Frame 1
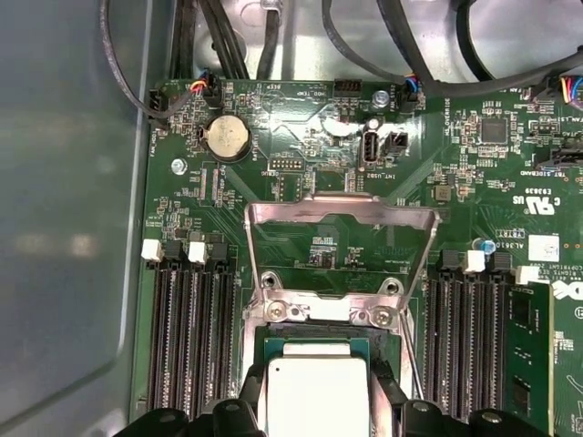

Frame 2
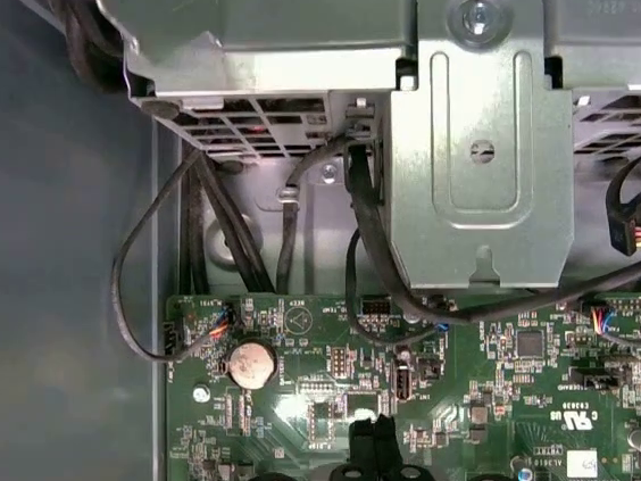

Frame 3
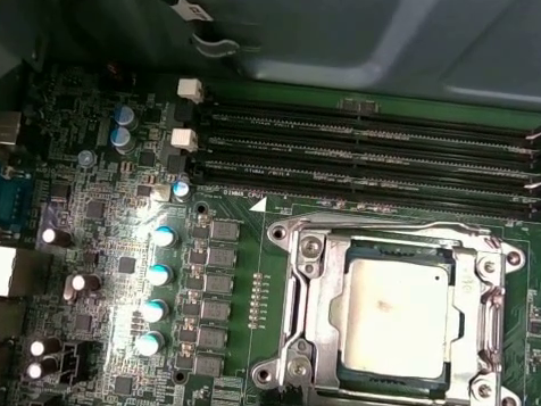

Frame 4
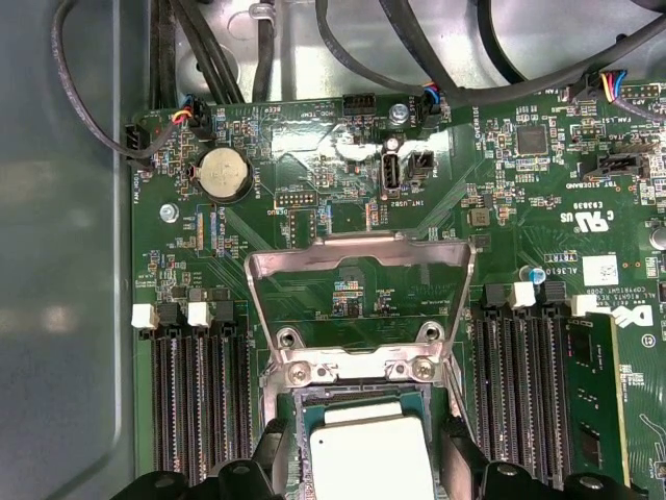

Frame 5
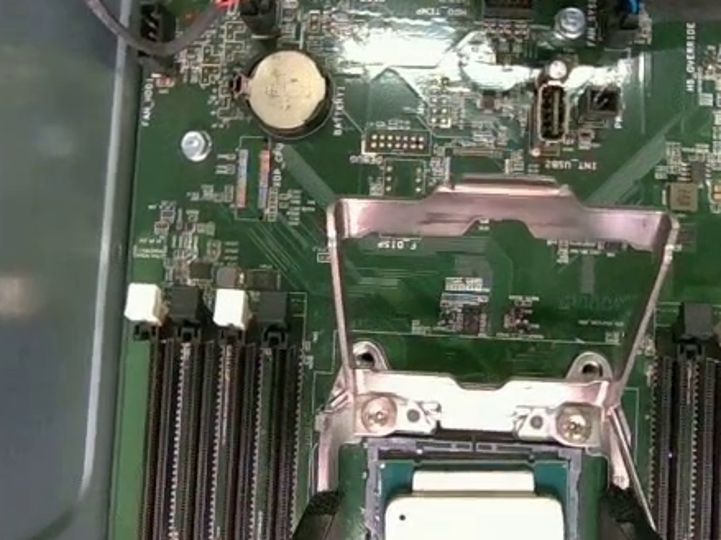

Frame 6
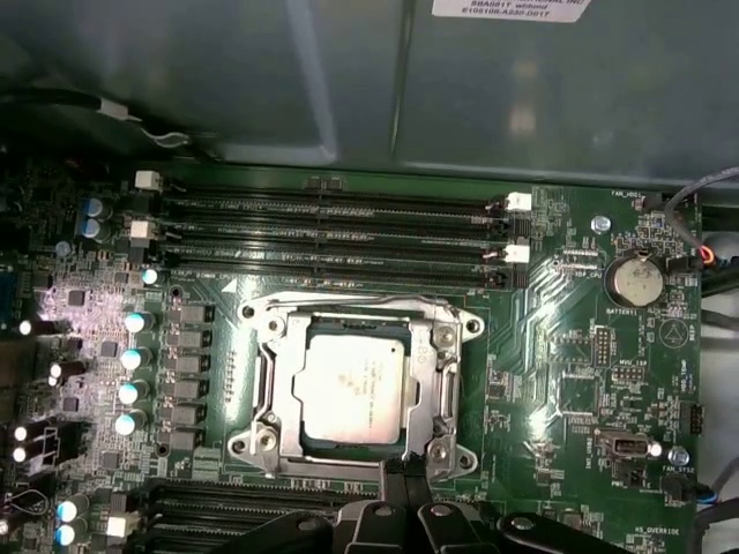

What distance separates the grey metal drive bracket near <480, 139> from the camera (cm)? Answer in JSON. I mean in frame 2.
{"value_cm": 11.7}
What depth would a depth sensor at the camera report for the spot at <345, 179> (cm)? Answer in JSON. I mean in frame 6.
{"value_cm": 19.6}
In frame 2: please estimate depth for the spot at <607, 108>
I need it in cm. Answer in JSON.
{"value_cm": 13.6}
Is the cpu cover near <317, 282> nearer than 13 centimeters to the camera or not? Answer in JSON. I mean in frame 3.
{"value": false}
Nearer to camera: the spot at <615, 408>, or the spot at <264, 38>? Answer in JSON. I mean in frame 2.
{"value": "spot at <264, 38>"}
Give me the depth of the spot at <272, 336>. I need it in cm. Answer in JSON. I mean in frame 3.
{"value_cm": 17.4}
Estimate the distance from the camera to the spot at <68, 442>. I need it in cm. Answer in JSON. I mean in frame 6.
{"value_cm": 18.6}
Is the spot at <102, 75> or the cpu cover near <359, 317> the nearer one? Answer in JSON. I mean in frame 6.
{"value": "spot at <102, 75>"}
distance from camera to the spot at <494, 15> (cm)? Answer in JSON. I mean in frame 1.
{"value_cm": 18.2}
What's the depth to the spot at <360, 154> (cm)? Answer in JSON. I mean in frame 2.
{"value_cm": 14.0}
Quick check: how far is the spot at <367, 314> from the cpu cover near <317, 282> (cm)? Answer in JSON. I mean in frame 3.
{"value_cm": 2.2}
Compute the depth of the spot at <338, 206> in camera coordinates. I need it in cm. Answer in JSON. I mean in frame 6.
{"value_cm": 19.3}
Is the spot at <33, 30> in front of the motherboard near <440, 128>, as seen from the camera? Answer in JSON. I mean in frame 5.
{"value": true}
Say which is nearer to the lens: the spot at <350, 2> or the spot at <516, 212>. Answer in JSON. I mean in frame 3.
{"value": "spot at <350, 2>"}
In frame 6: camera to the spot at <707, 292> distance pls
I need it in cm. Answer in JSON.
{"value_cm": 20.2}
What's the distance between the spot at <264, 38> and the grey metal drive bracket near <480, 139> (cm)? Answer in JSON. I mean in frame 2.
{"value_cm": 6.4}
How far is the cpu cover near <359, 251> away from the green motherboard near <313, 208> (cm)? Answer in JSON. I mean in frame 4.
{"value_cm": 2.5}
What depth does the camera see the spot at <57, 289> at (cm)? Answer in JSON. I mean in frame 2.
{"value_cm": 13.6}
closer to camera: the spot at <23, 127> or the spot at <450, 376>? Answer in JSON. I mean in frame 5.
{"value": "spot at <23, 127>"}
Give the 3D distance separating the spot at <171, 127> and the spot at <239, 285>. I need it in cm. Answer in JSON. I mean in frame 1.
{"value_cm": 8.3}
